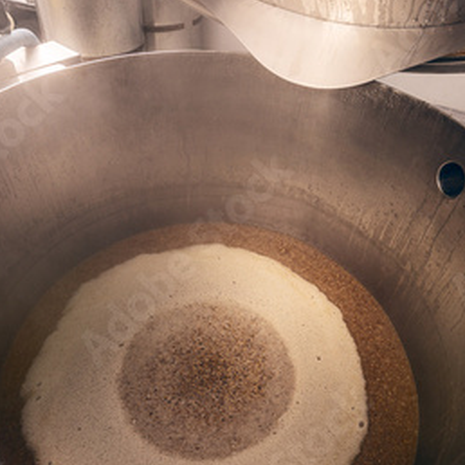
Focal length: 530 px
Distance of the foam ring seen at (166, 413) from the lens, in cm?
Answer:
Looks like 104.2 cm.
